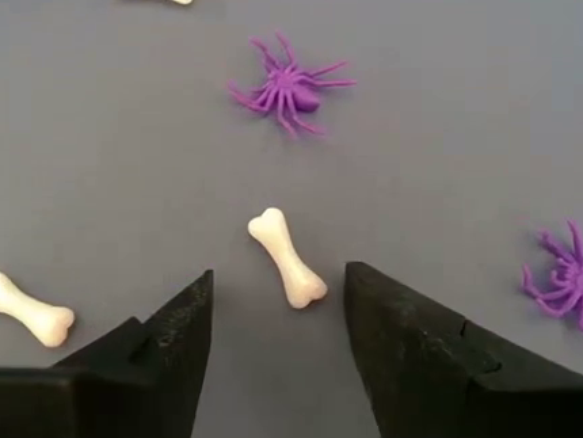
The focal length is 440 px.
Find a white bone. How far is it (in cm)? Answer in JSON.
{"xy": [286, 256], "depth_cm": 10.7}
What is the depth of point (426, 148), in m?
0.119
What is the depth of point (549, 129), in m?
0.121
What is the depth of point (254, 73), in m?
0.127
